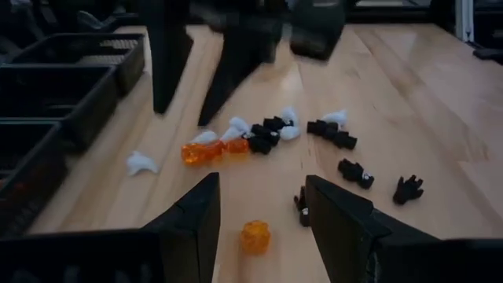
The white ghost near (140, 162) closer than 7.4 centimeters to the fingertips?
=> no
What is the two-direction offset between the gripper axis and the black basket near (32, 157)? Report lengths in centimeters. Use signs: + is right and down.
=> (-18.3, 2.2)
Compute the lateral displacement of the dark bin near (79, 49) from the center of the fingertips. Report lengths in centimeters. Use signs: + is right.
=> -28.9
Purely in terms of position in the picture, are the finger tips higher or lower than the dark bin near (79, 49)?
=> lower
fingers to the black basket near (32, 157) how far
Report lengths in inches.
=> 8.0
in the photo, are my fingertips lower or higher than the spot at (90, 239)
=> higher
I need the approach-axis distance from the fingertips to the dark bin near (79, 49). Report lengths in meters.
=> 0.332
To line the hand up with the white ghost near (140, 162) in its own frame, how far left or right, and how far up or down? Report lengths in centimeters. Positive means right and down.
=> (-12.1, 4.7)
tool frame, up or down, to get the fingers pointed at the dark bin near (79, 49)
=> up
